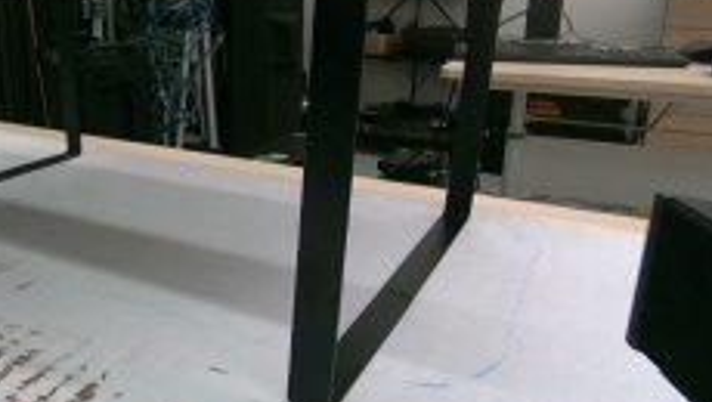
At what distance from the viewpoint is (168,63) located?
2.130 meters

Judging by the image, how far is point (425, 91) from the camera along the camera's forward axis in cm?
259.7

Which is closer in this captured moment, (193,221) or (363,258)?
(363,258)

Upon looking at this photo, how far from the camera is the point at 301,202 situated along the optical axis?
0.194m

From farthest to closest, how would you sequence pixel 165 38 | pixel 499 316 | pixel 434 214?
pixel 165 38 → pixel 434 214 → pixel 499 316

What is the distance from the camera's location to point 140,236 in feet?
1.141

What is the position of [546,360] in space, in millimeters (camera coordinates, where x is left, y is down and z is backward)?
(-67, 58, -261)

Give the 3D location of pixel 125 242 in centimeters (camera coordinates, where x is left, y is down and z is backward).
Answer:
(12.0, 2.2, -33.7)

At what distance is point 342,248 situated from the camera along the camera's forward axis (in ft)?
0.642

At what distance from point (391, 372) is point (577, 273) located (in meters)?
0.133

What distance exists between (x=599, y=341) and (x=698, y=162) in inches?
58.72

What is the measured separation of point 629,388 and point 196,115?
6.940 ft

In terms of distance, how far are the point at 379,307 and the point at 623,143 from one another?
1536 mm

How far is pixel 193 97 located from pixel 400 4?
89.3cm

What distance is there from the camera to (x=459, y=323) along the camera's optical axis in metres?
0.283

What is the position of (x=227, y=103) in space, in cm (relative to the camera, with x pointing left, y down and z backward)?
(43.8, -33.1, -224.0)

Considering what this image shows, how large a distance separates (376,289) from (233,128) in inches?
78.91

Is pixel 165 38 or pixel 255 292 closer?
pixel 255 292

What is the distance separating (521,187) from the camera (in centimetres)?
177.1

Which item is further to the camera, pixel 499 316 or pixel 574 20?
pixel 574 20

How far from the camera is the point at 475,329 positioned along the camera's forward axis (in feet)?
0.914

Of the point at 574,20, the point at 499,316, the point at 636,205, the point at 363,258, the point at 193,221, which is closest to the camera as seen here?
the point at 499,316

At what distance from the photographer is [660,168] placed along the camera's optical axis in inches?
64.77
